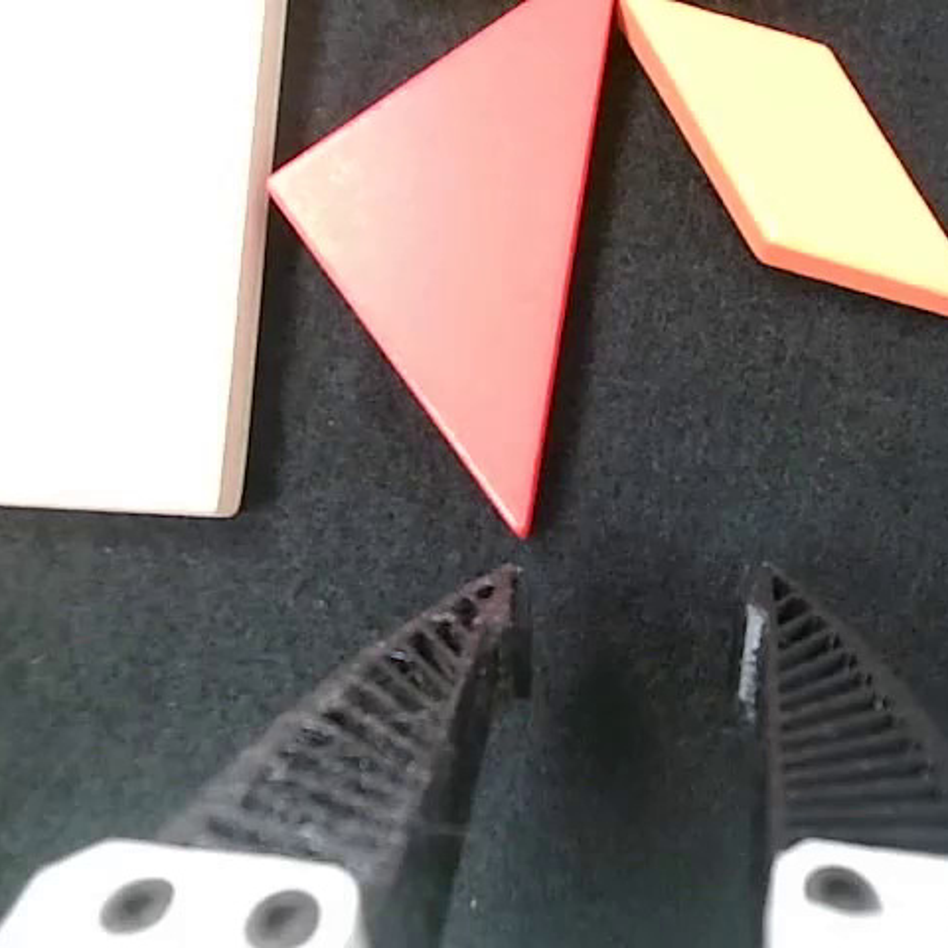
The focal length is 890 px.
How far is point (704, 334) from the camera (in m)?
0.151
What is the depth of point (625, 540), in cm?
14.7
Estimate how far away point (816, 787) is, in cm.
8.9
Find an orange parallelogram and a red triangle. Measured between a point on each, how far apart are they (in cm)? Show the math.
Orange parallelogram: at (802, 158), depth: about 14.6 cm
Red triangle: at (467, 245), depth: about 14.2 cm
Difference across the image: about 5.6 cm
Depth difference = 14.6 - 14.2 = 0.4 cm
Straight-line distance = sqrt(difference across the image^2 + depth difference^2) = sqrt(5.6^2 + 0.4^2) = 5.6 cm
